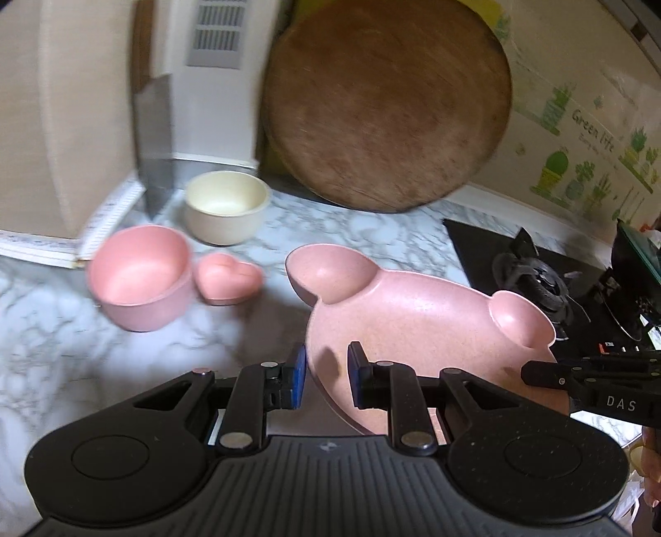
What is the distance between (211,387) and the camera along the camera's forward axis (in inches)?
3.47

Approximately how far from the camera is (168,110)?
1.128ft

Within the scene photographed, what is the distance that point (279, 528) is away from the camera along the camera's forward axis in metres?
0.037

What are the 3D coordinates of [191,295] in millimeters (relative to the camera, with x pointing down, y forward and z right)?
(22, 320, -150)

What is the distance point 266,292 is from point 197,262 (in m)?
0.096

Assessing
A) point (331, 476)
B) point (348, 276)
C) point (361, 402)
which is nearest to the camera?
point (331, 476)

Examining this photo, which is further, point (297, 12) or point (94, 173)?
point (297, 12)

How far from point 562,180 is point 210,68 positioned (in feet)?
2.629

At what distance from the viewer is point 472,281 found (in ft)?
1.485

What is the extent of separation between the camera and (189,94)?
35.6 cm

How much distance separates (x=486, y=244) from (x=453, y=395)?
0.550 meters

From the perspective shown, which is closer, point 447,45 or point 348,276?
point 348,276

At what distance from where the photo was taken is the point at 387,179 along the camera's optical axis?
18.77 inches

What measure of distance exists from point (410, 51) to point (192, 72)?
29.9cm

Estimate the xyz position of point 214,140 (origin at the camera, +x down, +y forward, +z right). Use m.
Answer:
(-0.203, 0.413, -0.169)

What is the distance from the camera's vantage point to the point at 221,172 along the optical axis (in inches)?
15.91

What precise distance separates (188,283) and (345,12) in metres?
0.363

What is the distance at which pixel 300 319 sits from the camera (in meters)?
0.333

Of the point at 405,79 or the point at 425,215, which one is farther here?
the point at 425,215

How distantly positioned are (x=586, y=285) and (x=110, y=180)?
968 millimetres

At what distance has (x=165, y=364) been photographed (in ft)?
0.838

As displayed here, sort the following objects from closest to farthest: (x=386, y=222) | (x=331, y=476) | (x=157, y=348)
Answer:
(x=331, y=476), (x=157, y=348), (x=386, y=222)

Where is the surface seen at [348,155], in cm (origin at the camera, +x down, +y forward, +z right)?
(-17.9, 43.8, 3.1)
